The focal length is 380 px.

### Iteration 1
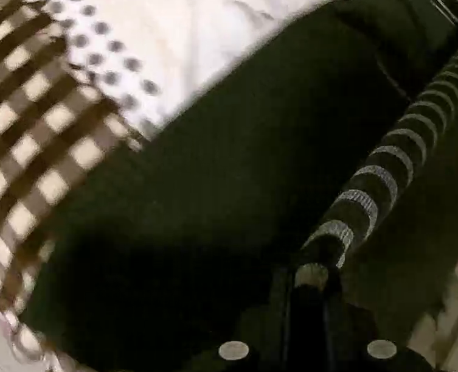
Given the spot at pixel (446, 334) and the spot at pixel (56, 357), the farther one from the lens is the spot at pixel (446, 334).
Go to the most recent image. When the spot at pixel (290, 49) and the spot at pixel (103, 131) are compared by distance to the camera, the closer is the spot at pixel (103, 131).

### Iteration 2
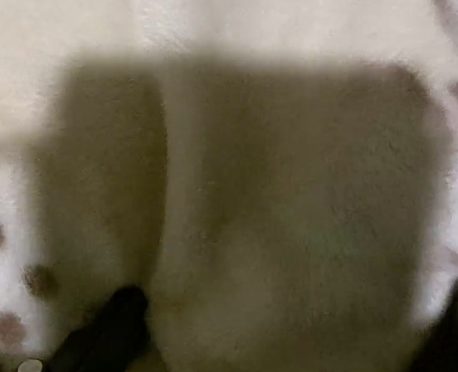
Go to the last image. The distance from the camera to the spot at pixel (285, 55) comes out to ten centimetres.
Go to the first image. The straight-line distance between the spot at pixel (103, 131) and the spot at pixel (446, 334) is thirty-five centimetres.
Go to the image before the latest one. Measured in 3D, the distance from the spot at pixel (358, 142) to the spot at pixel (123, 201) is nineteen centimetres.
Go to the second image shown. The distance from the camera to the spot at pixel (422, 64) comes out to ten centimetres.
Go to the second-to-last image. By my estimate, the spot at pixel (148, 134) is twenty-five centimetres from the camera.
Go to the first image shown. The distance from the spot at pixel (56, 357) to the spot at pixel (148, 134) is sixteen centimetres.
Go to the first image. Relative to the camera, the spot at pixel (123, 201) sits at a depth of twenty-three centimetres.
